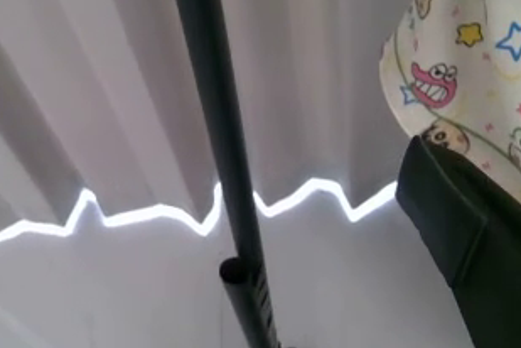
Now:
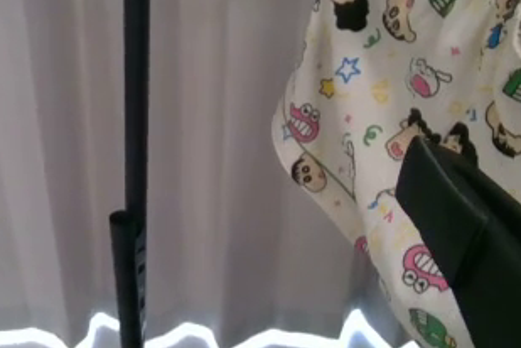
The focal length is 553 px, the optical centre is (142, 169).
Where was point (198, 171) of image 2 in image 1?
[313, 40]
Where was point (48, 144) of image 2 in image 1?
[136, 42]
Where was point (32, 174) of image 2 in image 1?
[127, 74]
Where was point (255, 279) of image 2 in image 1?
[388, 133]
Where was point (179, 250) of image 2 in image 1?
[299, 117]
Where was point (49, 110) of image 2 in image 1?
[131, 8]
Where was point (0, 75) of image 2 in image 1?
out of view
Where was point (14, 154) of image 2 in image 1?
[103, 59]
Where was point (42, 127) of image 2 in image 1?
[127, 27]
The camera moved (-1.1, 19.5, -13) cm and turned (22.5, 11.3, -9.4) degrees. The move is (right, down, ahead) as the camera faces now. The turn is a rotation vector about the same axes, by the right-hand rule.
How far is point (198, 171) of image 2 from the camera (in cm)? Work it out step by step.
Match in image 1: (313, 40)
Lens distortion: small
Corrected for the turn = (313, 40) rotated by (-22.5, -11.3, 9.4) degrees = (198, 280)
Shift in y = 280 - 171 = 109 px
Pixels from centre = 280 - 169 = 111 px
Depth = (focal length · move down - pixels from centre · move ahead) / shift = (553 · 19.5 - 111 · (-13)) / 109 = (10783.5 - (-1443)) / 109 = 12226.5 / 109 = 112.2 cm
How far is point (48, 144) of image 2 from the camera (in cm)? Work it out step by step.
Match in image 1: (136, 42)
Lens distortion: small
Corrected for the turn = (136, 42) rotated by (-22.5, -11.3, 9.4) degrees = (28, 253)
Shift in y = 253 - 144 = 109 px
Pixels from centre = 253 - 169 = 84 px
Depth = (focal length · move down - pixels from centre · move ahead) / shift = (553 · 19.5 - 84 · (-13)) / 109 = (10783.5 - (-1092)) / 109 = 11875.5 / 109 = 108.9 cm
